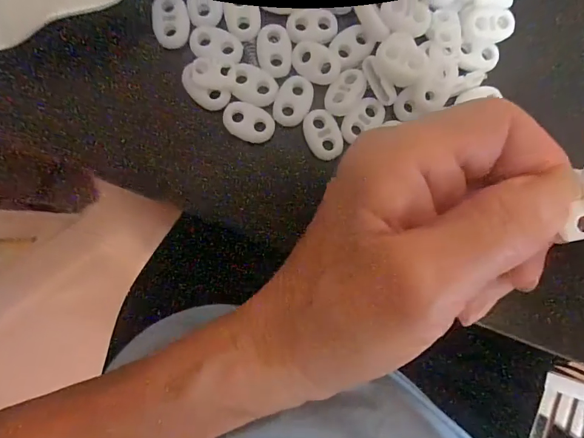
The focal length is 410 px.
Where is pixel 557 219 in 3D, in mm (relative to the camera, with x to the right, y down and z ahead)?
(77, 0, 117)

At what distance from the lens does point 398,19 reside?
176 millimetres

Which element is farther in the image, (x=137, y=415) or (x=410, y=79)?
(x=137, y=415)

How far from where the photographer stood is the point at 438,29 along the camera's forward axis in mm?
177

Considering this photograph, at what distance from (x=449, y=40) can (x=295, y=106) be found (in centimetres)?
7.3

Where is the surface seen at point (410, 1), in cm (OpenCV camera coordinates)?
(5.1, -9.3, 17.5)

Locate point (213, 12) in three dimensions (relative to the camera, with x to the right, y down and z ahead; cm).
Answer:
(-3.4, -8.9, 18.0)

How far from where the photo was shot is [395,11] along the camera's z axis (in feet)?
0.57

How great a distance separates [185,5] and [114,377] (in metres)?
0.17

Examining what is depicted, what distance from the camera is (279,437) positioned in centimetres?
21.8

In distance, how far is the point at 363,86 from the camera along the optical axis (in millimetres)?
177

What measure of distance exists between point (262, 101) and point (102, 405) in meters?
0.15

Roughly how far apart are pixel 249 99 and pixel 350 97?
0.04 metres

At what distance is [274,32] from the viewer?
179 millimetres

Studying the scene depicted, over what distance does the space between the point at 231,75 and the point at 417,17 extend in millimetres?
84

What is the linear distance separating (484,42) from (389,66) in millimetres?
51

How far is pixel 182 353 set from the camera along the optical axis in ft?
0.68

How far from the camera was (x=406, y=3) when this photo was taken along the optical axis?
17.4 cm

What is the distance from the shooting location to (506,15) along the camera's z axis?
178 mm
